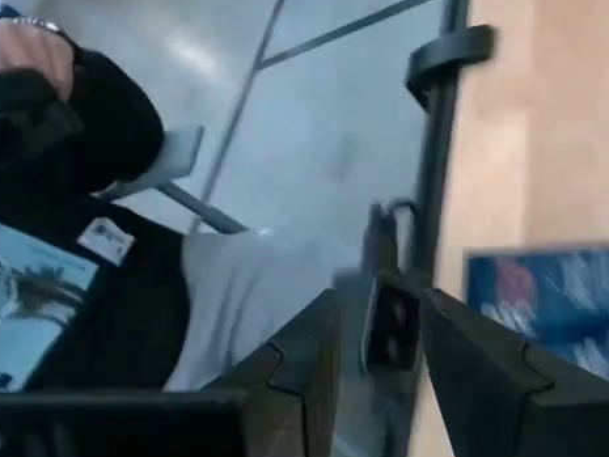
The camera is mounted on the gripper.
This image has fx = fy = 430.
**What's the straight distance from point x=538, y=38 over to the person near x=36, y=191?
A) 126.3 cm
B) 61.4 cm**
B)

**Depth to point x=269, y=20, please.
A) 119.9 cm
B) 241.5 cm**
B)

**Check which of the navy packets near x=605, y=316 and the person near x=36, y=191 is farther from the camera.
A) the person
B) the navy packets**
A)

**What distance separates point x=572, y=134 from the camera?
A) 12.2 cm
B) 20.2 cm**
B)

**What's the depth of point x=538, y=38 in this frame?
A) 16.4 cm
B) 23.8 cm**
B)

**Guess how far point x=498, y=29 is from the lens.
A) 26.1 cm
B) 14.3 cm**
A)

